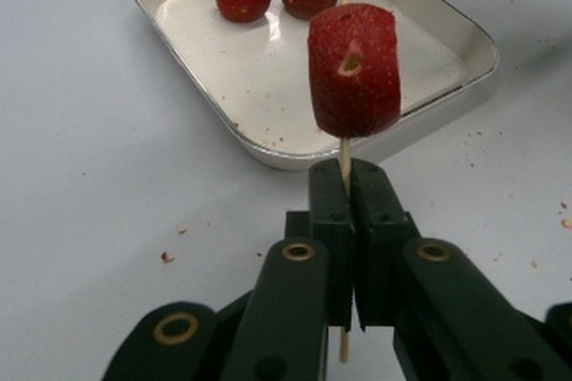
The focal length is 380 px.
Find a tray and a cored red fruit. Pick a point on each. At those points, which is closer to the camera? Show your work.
Tray: pixel (242, 59), depth ≈ 19.0 cm
Cored red fruit: pixel (353, 74), depth ≈ 7.9 cm
Depths: 7.9 < 19.0
Closer: cored red fruit
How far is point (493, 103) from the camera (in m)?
0.200
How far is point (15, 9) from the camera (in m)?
0.195
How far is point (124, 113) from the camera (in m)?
0.165
